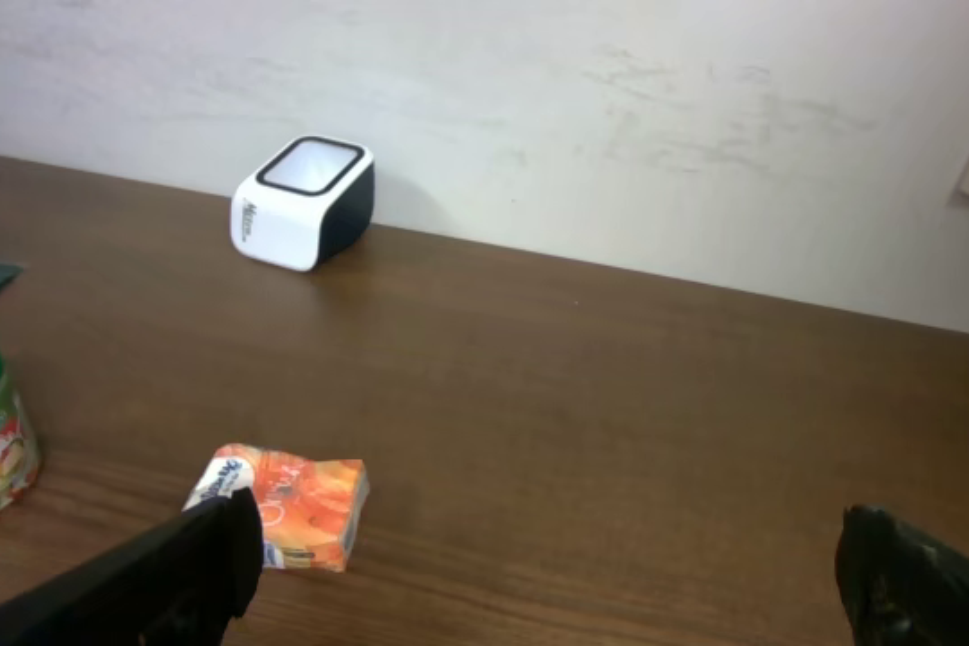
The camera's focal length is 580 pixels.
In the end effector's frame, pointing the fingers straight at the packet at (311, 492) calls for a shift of 0.107 meters left and 0.118 meters down.
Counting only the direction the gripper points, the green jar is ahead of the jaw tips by 0.143 meters.
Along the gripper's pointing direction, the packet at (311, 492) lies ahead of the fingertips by 0.144 meters.
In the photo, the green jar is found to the left of the gripper.
